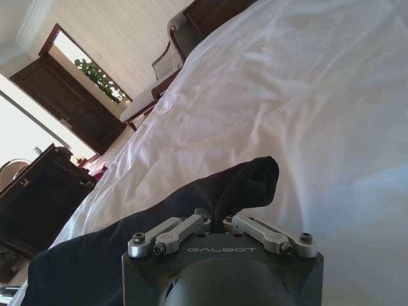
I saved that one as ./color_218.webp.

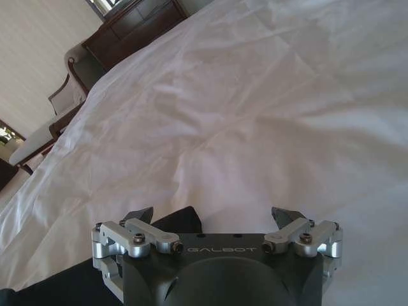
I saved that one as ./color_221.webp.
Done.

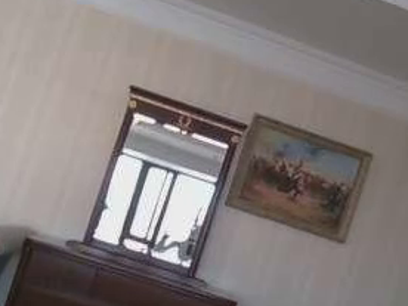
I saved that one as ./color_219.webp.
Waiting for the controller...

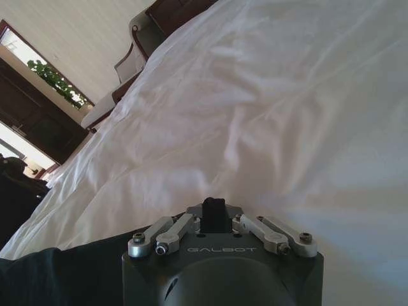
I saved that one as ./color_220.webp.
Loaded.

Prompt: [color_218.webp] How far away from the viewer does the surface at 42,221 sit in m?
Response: Approximately 3.04 m.

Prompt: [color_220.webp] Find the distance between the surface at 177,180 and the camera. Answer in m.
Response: It's roughly 0.32 m from the lens.

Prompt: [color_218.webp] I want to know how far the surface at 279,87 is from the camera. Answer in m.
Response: Its depth is about 0.49 m.

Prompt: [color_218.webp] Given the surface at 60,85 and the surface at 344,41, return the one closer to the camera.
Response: The surface at 344,41, by the look of it.

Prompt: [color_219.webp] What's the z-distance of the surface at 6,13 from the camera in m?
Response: 3.71 m.

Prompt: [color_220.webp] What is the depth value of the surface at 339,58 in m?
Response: It's about 0.29 m away.

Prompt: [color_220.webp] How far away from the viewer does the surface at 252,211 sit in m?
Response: Depth: 0.21 m.

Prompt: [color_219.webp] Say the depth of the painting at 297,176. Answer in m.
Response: Its depth is about 3.69 m.

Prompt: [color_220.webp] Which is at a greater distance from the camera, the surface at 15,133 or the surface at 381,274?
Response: Probably the surface at 15,133.

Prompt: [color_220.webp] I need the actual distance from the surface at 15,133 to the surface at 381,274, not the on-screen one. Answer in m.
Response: Roughly 5.23 m.

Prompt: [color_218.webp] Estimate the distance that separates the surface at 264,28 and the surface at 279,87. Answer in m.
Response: About 0.39 m.

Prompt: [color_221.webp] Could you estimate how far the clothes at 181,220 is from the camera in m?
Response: 0.26 m from the camera.

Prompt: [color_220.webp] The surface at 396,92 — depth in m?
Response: It's 0.18 m away.

